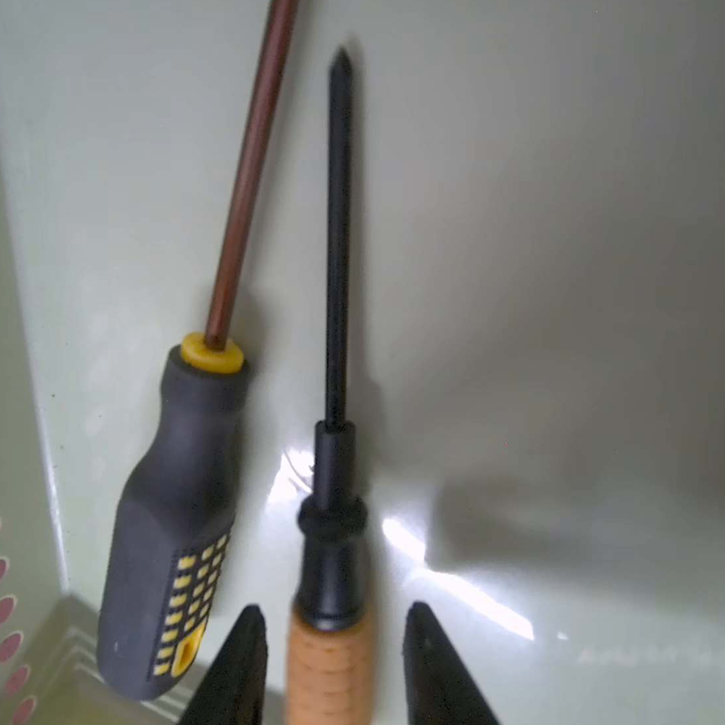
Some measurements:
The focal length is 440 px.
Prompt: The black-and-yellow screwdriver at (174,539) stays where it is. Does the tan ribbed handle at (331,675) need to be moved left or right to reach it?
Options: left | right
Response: left

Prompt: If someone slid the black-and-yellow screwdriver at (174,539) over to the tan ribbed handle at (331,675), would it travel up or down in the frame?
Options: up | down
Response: down

